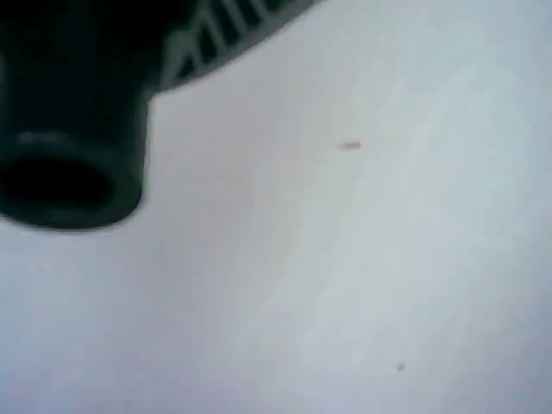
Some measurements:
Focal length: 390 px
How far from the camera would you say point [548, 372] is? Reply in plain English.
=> Point [548, 372] sits 0.230 m from the camera.
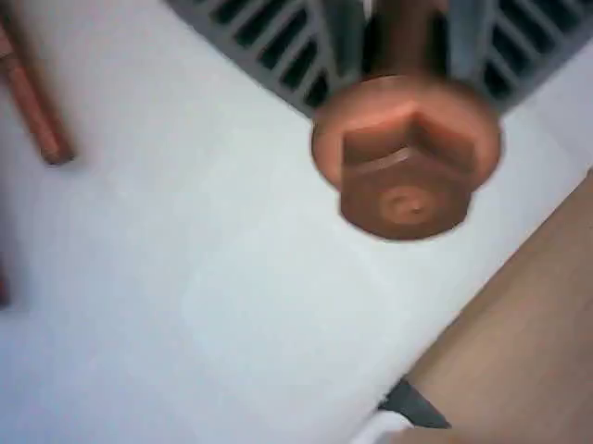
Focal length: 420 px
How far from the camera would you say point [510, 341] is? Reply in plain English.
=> Point [510, 341] sits 0.252 m from the camera.
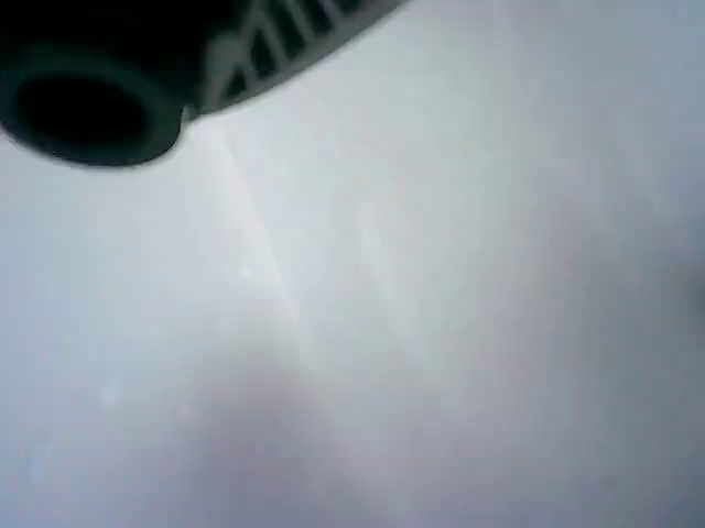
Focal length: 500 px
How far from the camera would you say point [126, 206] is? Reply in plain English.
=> Point [126, 206] sits 0.209 m from the camera.
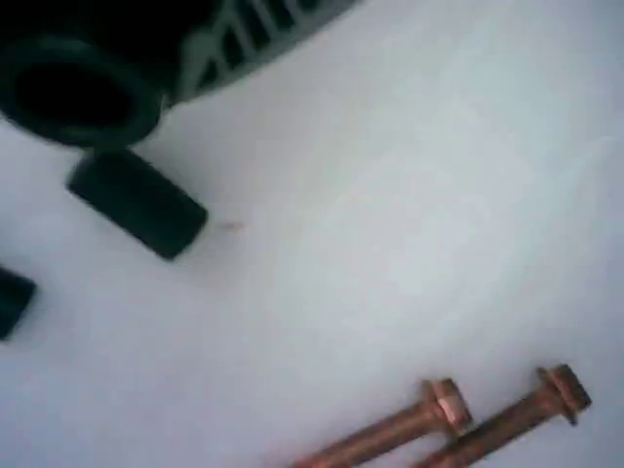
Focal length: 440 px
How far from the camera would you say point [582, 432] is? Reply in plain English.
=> Point [582, 432] sits 0.227 m from the camera.
